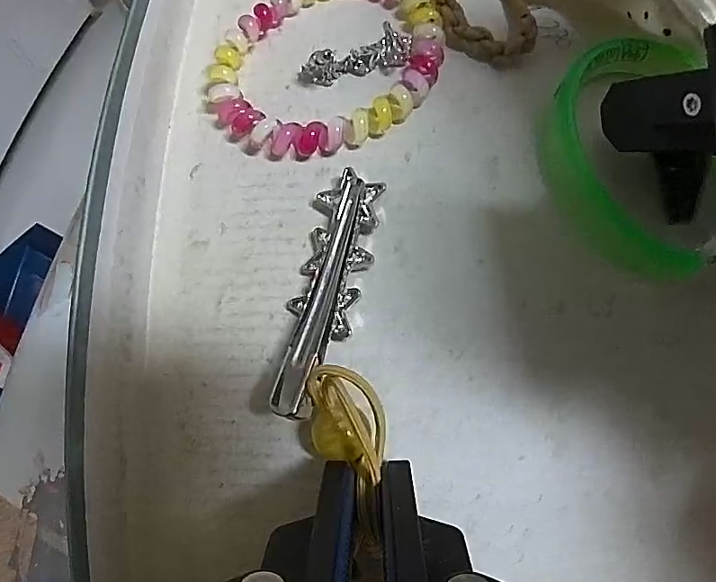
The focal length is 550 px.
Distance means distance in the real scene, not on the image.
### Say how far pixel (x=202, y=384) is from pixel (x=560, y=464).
9.3 centimetres

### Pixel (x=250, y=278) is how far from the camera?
14.1 centimetres

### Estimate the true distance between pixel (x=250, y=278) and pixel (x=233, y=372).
2.5 centimetres

